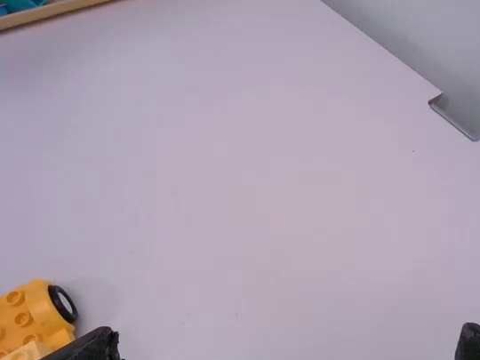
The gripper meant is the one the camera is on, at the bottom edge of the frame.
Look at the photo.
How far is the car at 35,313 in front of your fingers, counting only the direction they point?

8.7 cm.

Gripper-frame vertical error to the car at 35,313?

6.6 cm down.

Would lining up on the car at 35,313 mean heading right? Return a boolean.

false

